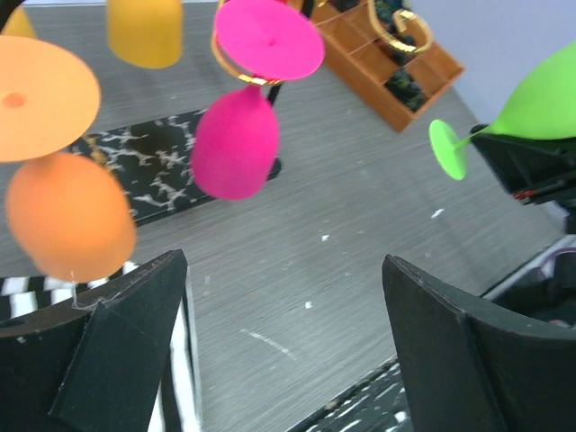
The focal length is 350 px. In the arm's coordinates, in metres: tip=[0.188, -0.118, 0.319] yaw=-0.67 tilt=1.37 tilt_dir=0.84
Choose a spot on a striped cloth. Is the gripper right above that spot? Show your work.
Striped cloth: pixel (24, 296)
Going straight down, the gripper lands at: (205, 346)
Gap right in the picture: about -0.195 m
Gap up in the picture: about 0.038 m
Picture right, in the arm's axes = (cos(yaw), sin(yaw)) = (cos(-0.67), sin(-0.67)) = (0.784, -0.621)
Picture up, in the arm's axes = (-sin(yaw), cos(yaw)) = (0.621, 0.784)
Move = gap right * picture right + gap up * picture up = -0.195 * (0.784, -0.621) + 0.038 * (0.621, 0.784) = (-0.129, 0.151) m
New position = tip + move = (0.188, -0.118) + (-0.129, 0.151) = (0.059, 0.033) m
Distance to move = sqrt((-0.129)^2 + 0.151^2) = 0.199 m
Lined up (within 0.02 m)? 0.199 >= 0.02, so no
